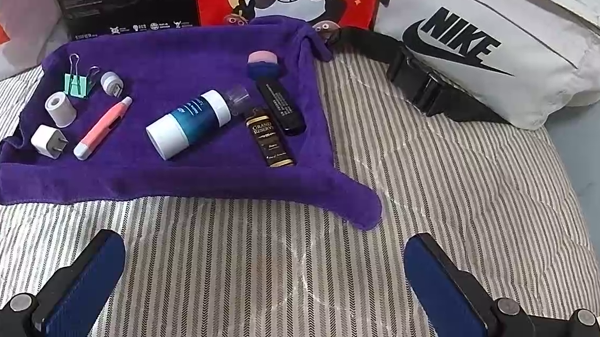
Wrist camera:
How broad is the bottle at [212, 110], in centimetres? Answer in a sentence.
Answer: The breadth of the bottle at [212, 110] is about 3.5 centimetres.
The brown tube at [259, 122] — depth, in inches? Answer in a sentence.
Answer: The z-distance from the camera to the brown tube at [259, 122] is 12.4 inches.
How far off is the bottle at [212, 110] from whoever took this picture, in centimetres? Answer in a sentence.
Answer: From the viewpoint of this photo, the bottle at [212, 110] is 29.8 centimetres away.
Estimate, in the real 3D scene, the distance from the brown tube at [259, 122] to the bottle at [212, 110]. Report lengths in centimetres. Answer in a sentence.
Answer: The direct distance between the brown tube at [259, 122] and the bottle at [212, 110] works out to 4.7 centimetres.
